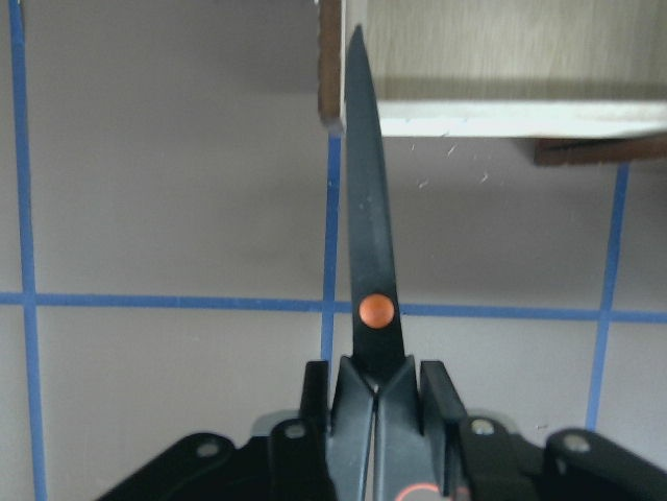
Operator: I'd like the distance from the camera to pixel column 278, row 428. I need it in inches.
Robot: 4.6 inches from the camera.
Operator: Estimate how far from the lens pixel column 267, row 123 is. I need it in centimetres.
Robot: 37.9 centimetres, roughly.
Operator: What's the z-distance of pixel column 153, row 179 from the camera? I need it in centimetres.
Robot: 37.7 centimetres.
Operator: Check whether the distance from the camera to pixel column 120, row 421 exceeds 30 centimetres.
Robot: yes
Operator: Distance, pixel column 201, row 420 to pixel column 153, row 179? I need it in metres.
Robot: Close to 0.201 metres.
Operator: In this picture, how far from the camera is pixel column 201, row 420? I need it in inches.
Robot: Pixel column 201, row 420 sits about 15.8 inches away.
